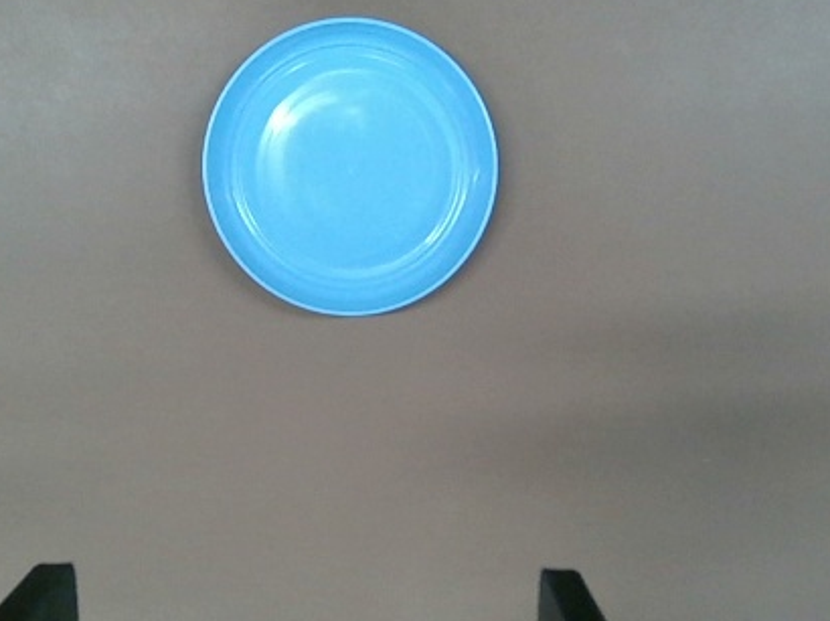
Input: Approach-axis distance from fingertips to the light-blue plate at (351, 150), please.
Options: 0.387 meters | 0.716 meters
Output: 0.387 meters
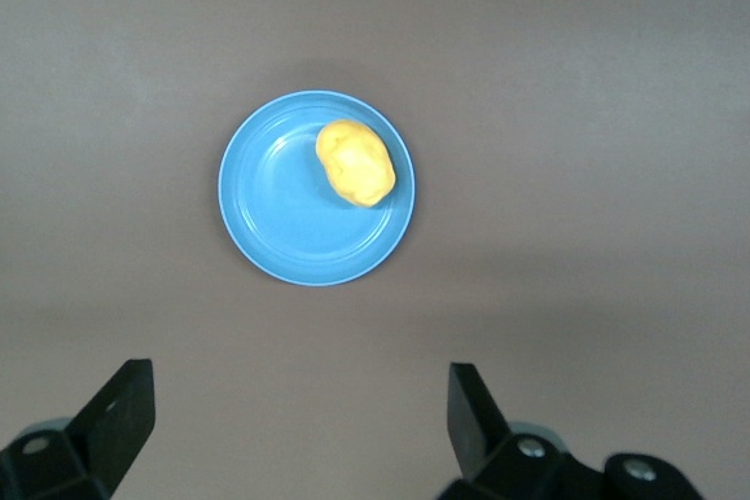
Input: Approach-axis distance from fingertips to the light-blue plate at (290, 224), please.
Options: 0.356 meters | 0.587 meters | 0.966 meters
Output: 0.356 meters
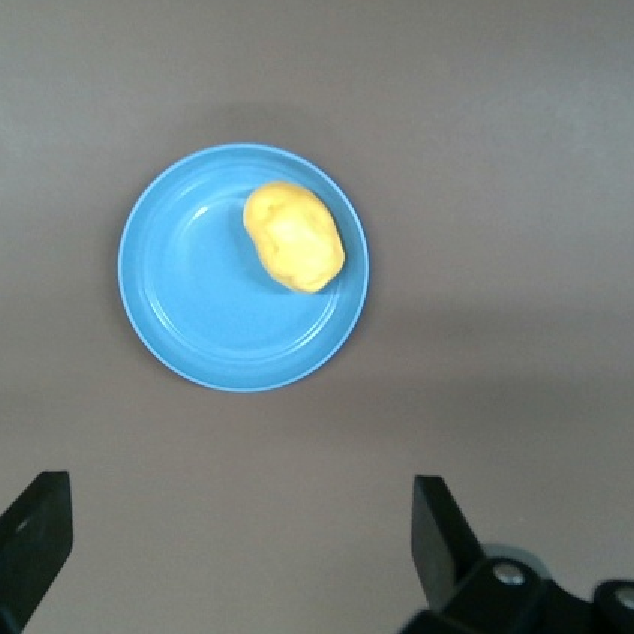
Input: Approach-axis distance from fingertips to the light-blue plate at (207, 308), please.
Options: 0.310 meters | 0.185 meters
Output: 0.310 meters
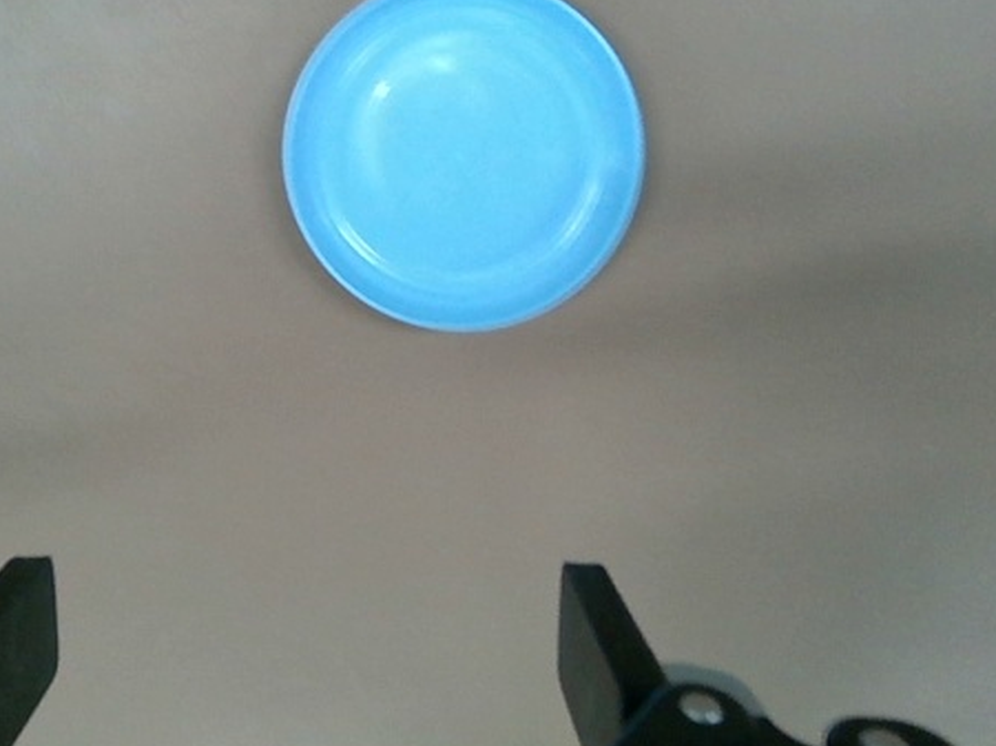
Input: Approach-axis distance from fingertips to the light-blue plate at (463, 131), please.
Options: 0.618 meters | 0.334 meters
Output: 0.334 meters
